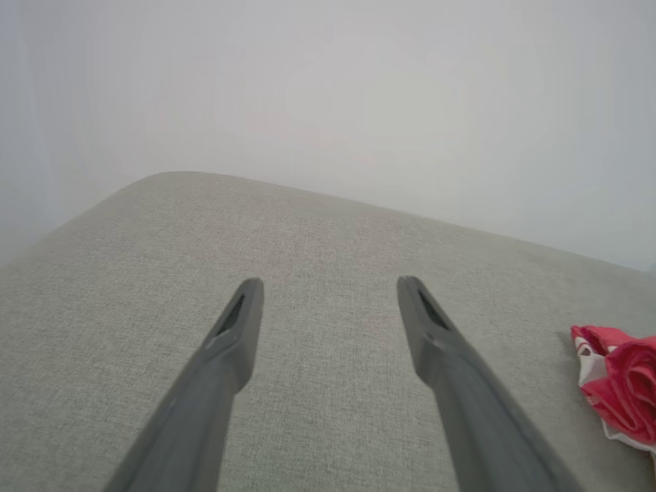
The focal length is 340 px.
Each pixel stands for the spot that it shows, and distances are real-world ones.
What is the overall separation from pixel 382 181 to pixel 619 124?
1.450ft

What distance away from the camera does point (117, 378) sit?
8.20 inches

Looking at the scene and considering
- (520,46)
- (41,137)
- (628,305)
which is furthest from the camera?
(41,137)

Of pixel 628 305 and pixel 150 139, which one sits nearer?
pixel 628 305

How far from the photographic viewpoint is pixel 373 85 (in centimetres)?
56.5

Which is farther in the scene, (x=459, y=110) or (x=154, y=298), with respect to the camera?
(x=459, y=110)

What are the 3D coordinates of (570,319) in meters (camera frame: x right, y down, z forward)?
(0.236, 0.072, 0.317)

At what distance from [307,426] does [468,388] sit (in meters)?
0.169

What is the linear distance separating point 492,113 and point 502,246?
292 mm

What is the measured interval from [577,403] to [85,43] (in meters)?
0.831

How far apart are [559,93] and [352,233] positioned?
47.6 cm

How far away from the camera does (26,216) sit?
2.216ft

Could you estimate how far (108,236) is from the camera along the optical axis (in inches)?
12.99

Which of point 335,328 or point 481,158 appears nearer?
point 335,328

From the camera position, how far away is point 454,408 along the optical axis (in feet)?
0.216

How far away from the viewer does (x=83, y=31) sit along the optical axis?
54.0 centimetres

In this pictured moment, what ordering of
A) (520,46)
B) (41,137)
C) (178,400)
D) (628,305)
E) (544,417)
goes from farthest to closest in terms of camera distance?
(41,137), (520,46), (628,305), (544,417), (178,400)

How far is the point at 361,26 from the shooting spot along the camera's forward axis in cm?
51.7

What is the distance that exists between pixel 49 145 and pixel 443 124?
0.783 m

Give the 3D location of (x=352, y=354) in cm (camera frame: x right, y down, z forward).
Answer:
(1.8, 8.0, 24.9)

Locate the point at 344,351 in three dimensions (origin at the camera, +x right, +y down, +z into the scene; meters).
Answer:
(0.012, 0.078, 0.250)

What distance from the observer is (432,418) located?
8.69 inches

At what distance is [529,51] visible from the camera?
1.706 feet
